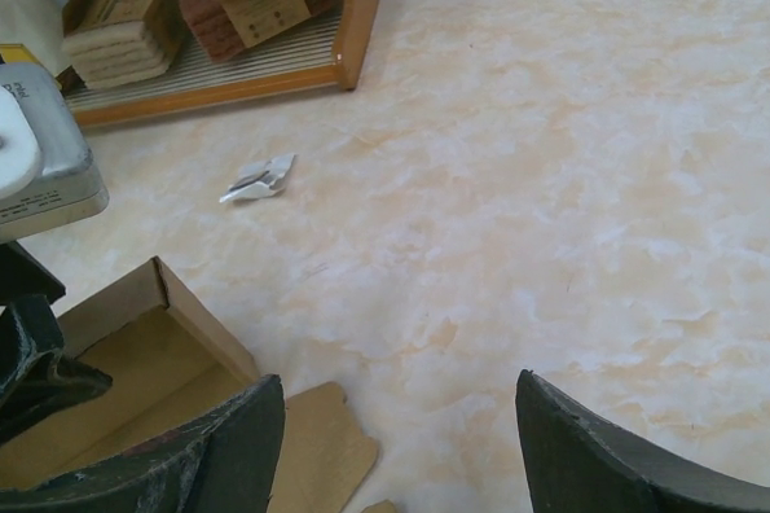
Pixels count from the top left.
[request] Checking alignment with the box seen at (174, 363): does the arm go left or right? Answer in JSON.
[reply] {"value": "left"}
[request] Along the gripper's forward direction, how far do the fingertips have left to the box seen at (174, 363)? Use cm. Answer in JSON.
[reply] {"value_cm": 9.0}
